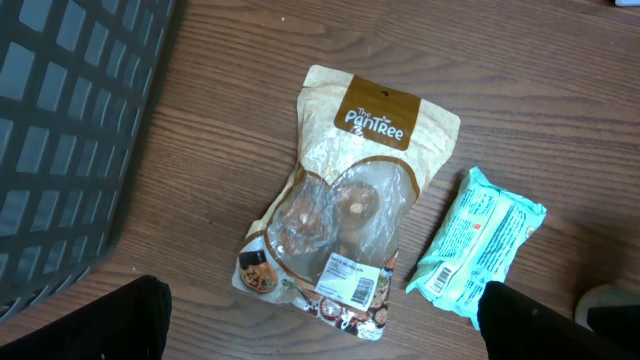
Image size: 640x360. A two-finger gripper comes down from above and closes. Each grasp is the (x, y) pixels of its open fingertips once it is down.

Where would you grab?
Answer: [[408, 254], [500, 278]]

